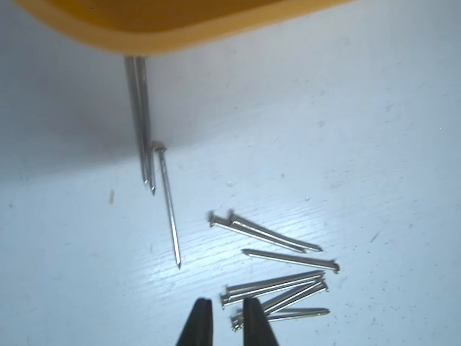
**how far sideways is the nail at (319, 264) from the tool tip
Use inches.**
For the nail at (319, 264): 2.5 in to the right.

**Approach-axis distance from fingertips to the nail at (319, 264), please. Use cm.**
Something like 7.6 cm.

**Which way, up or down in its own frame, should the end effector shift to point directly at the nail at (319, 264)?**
In the end effector's frame, pointing straight at the nail at (319, 264) requires the gripper to move down.

